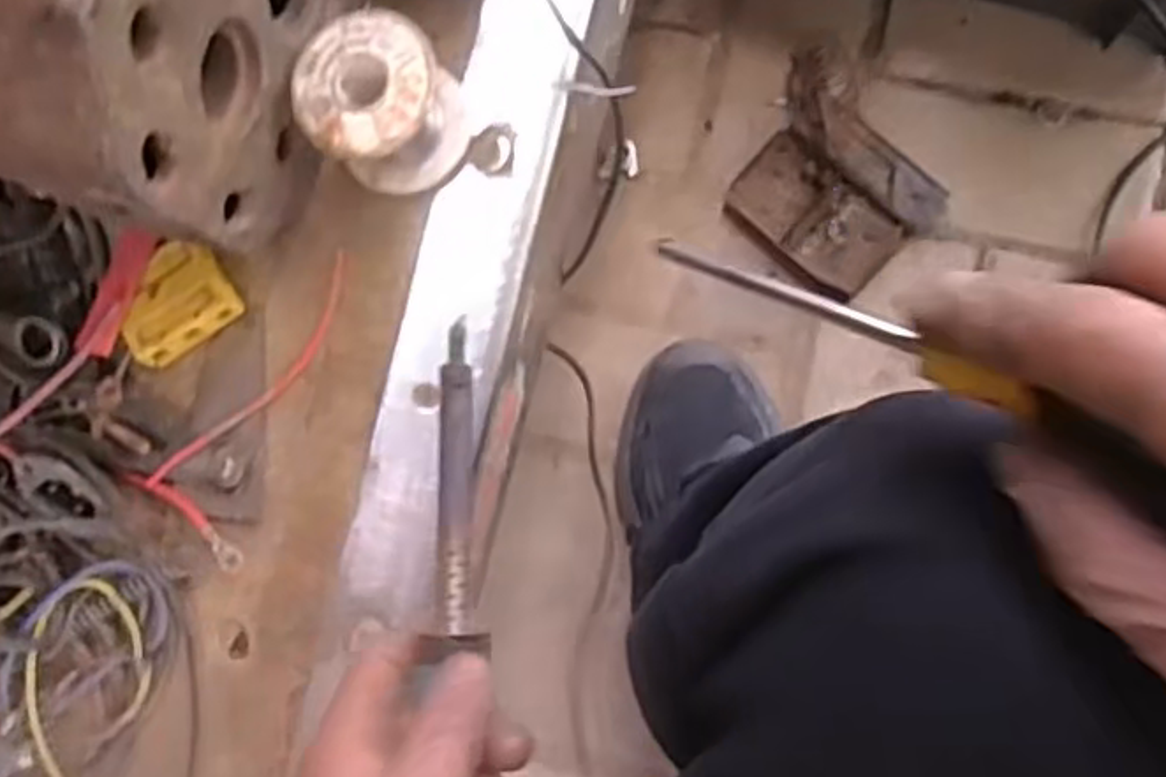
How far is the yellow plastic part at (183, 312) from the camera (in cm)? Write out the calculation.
Endpoints: (120, 340), (224, 264)
Real span ≈ 5.2 cm
Span in pixels = √((224 − 120)² + (340 − 264)²) = 129 px
Focal length ≈ 1070 px
Distance = focal length × real span ÷ span in pixels = 1070 × 5.2 ÷ 129 = 43.1 cm
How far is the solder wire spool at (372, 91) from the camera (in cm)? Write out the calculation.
Endpoints: (314, 36), (453, 174)
Real span ≈ 7.6 cm
Span in pixels = √((453 − 314)² + (174 − 36)²) = 196 px
Distance = focal length × real span ÷ span in pixels = 1070 × 7.6 ÷ 196 = 41.5 cm
